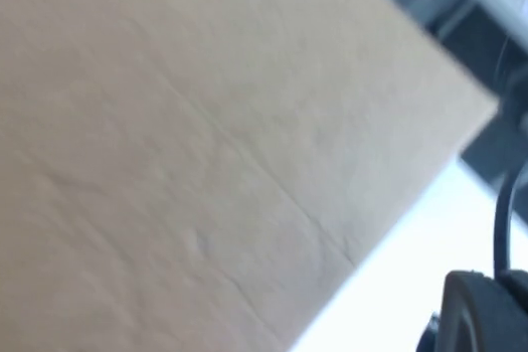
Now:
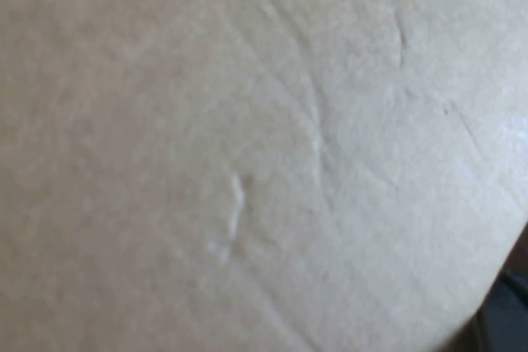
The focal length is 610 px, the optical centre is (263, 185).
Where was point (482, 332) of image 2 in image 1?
on the gripper
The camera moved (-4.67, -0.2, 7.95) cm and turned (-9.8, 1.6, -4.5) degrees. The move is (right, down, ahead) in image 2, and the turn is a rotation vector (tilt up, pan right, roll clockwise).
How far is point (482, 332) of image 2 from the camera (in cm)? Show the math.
In image 1: it moves with the camera, so can't triangulate
Depth by eye ≈ 9.1 cm
